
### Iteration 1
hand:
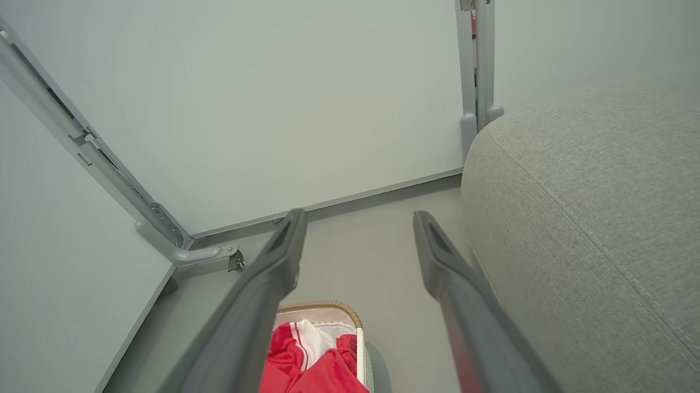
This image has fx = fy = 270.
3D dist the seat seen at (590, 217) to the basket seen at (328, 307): 388 mm.
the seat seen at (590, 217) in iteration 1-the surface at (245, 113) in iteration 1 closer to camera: The seat seen at (590, 217) in iteration 1.
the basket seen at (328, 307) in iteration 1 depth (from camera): 471 mm.

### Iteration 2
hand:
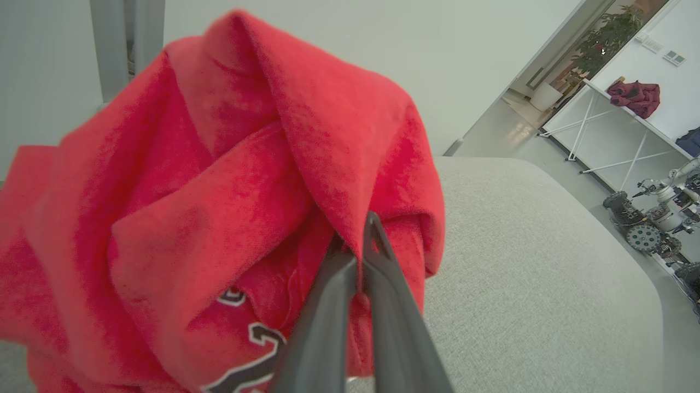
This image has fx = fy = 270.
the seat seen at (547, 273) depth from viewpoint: 381 mm.
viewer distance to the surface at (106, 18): 334 mm.
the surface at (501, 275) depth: 326 mm.
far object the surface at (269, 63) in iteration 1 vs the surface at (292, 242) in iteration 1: The surface at (269, 63) in iteration 1.
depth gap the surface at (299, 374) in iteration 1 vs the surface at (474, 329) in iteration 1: 337 mm.
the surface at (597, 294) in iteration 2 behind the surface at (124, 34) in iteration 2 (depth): 55 mm.
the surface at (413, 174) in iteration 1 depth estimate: 798 mm.
